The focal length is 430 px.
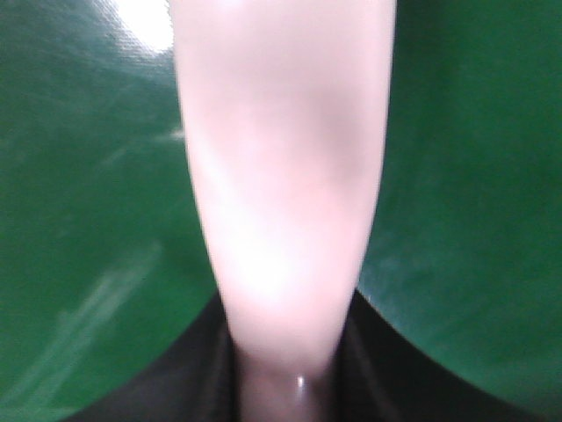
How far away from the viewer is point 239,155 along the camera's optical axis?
8.4 cm

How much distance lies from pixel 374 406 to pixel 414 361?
0.54 inches

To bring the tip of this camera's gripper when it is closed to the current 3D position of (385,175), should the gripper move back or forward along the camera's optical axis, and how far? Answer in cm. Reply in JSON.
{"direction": "forward", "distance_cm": 3.9}

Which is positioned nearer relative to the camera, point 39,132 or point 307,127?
point 307,127

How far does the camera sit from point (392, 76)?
5.77 inches

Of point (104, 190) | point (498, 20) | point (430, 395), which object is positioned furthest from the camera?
point (104, 190)

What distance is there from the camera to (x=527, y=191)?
0.162 m

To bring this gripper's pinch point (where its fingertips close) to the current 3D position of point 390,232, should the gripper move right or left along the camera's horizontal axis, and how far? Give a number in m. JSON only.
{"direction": "right", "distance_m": 0.042}

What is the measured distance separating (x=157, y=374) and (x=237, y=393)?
1.35 inches

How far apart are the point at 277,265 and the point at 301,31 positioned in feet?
0.147

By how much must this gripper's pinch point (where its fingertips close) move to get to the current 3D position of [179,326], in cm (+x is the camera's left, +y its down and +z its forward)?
(4.3, 2.5, 6.4)

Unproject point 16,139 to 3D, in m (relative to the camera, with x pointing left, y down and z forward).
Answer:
(0.094, -0.020, 0.155)

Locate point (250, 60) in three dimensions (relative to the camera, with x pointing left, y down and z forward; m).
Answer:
(0.006, -0.024, 0.077)

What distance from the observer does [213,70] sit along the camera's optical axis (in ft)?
0.262

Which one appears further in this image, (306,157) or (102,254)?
(102,254)

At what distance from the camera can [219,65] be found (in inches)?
3.12

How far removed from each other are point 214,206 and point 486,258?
0.415 feet

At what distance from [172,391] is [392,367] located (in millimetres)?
36

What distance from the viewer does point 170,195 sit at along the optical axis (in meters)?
0.162

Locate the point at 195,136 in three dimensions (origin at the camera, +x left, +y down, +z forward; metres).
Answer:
(0.018, -0.012, 0.088)

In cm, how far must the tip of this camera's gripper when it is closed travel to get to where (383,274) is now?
6.7

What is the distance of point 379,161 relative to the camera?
0.319ft

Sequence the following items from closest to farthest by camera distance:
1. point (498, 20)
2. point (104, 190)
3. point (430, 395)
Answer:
point (430, 395) < point (498, 20) < point (104, 190)

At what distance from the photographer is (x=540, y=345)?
0.187 metres

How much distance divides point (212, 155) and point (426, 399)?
5.6cm

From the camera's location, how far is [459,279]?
0.575 ft

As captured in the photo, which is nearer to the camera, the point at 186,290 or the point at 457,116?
the point at 457,116
